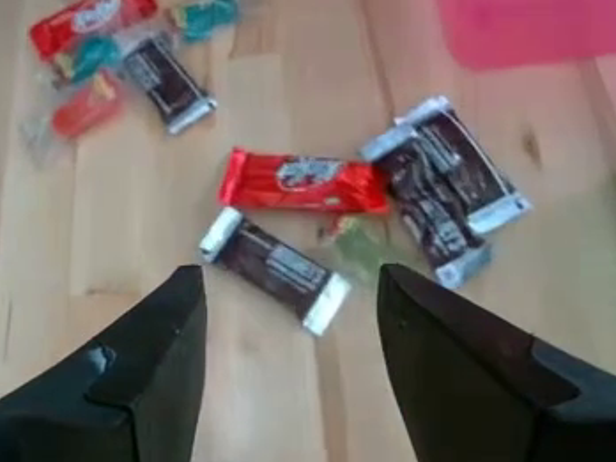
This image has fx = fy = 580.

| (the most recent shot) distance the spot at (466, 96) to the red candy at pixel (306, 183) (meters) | 0.108 |
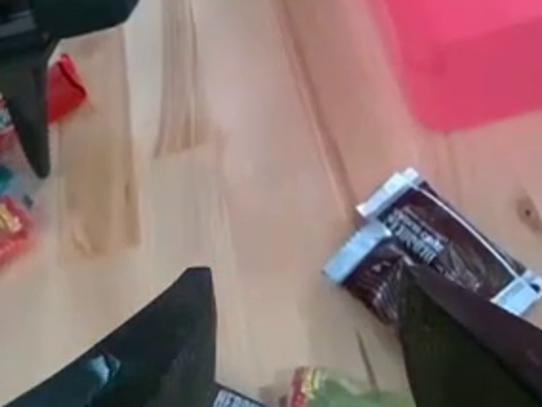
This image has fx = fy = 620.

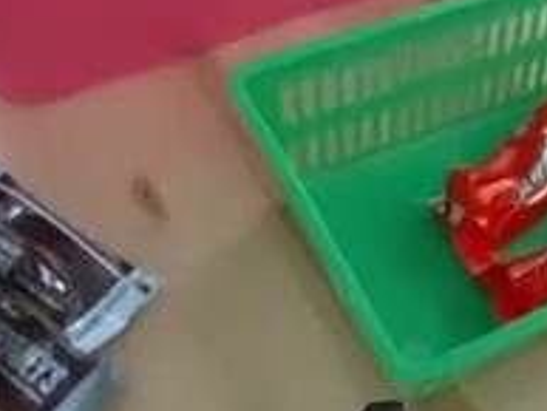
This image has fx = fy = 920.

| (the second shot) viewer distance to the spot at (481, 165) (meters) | 0.280 |
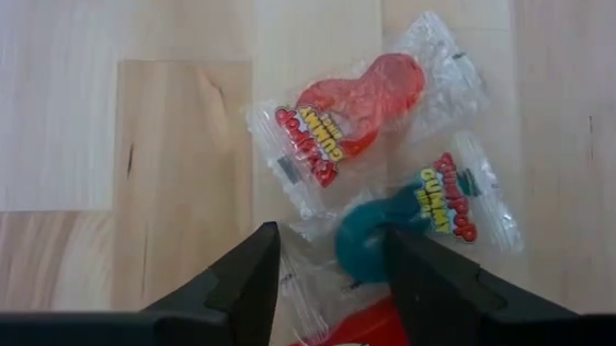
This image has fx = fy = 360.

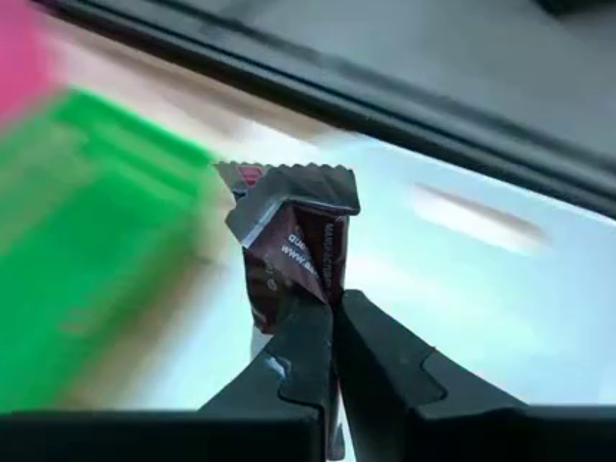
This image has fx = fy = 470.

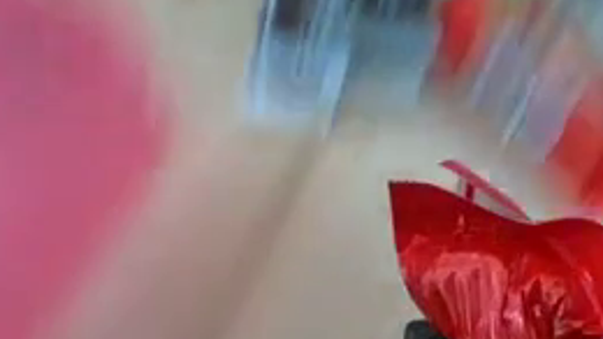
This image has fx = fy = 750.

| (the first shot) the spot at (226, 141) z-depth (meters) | 0.333 |
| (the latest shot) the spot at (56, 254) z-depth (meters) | 0.259 |
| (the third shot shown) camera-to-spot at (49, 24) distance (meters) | 0.322 |
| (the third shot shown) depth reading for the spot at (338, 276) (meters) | 0.251 |
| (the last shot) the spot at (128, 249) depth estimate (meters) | 0.256 |
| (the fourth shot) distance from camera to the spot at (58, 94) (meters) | 0.106 |
